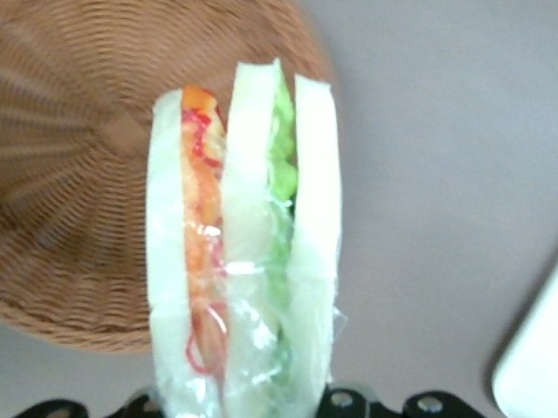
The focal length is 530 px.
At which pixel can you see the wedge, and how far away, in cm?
(241,285), 13.3 cm

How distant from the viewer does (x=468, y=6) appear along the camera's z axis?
1.217 feet

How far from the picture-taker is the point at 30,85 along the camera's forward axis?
0.391 m

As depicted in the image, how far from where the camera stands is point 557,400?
0.427 m

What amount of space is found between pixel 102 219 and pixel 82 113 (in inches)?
3.13

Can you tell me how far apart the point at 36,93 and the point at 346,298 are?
274 mm

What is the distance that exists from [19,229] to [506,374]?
0.391 m

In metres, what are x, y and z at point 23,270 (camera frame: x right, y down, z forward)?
(-0.177, 0.043, 0.393)

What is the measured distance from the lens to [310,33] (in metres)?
0.333

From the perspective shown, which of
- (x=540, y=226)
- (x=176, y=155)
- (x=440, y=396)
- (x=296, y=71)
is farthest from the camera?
(x=540, y=226)

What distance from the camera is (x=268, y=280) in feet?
0.443

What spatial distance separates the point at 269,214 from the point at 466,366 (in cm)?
35.1

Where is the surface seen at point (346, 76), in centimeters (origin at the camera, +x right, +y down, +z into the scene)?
(5.0, -9.8, 38.6)

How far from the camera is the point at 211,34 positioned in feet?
1.227

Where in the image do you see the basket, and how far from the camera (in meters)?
(54, 121), 0.398 meters

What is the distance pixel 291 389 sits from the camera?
0.125 m

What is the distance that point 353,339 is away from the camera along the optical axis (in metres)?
0.427

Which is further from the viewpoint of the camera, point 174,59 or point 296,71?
point 174,59

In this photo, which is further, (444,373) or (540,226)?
(444,373)
